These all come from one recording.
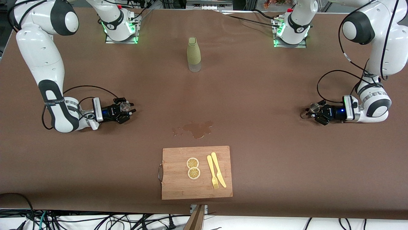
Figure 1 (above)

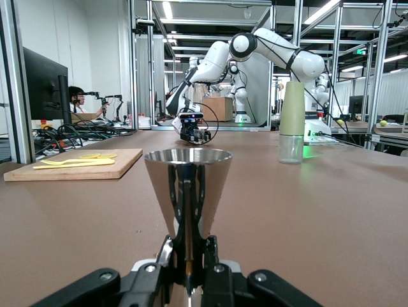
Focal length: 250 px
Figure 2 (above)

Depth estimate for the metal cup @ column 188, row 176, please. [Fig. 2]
It's roughly 112 mm from the lens.
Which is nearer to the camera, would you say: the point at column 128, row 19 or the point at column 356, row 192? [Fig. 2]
The point at column 356, row 192 is closer to the camera.
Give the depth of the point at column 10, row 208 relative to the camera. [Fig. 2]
That's 378 mm.
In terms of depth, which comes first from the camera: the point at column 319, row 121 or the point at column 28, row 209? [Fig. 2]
Should be the point at column 28, row 209.
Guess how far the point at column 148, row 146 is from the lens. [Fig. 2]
Estimated at 1061 mm.
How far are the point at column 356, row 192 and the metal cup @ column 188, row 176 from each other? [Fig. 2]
461 mm or so.
